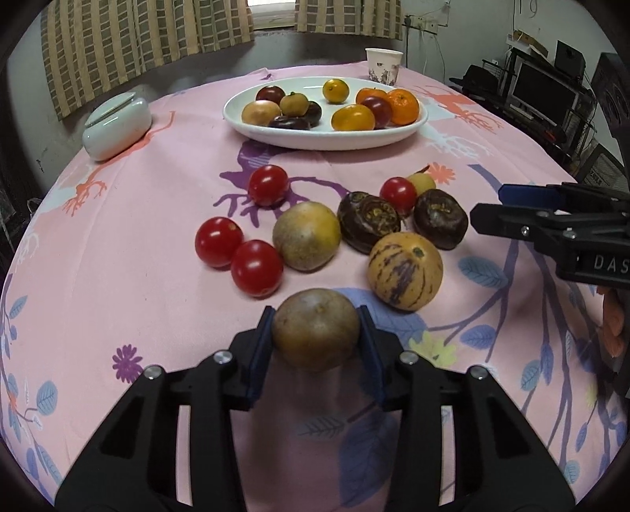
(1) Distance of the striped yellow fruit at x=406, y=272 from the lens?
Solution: The camera is separated from the striped yellow fruit at x=406, y=272 by 4.2 inches.
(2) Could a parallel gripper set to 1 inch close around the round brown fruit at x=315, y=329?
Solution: nope
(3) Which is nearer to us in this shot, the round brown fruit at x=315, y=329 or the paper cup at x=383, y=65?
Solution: Of the paper cup at x=383, y=65 and the round brown fruit at x=315, y=329, the one nearer the lens is the round brown fruit.
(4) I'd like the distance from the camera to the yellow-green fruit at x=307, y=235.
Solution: The camera is separated from the yellow-green fruit at x=307, y=235 by 5.1 inches.
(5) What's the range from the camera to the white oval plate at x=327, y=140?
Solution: The distance between the camera and the white oval plate at x=327, y=140 comes out to 7.4 inches.
